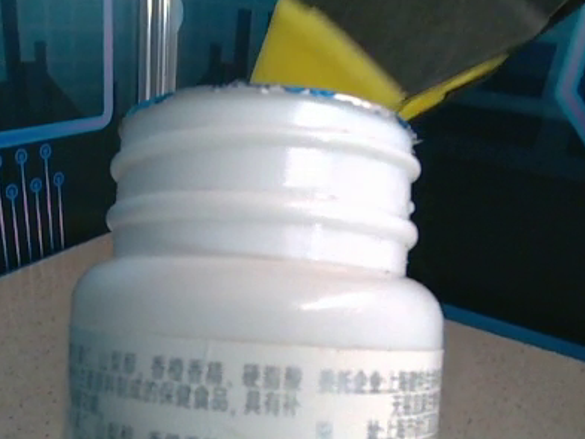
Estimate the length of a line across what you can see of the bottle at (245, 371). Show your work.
Actual size ≈ 3.9 cm
Edges: (69, 360), (439, 385)
Apparent size = √((439 - 69)² + (385 - 360)²) = 371 px
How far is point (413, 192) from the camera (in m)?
0.69
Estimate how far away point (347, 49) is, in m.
0.12
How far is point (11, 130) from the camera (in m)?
0.66
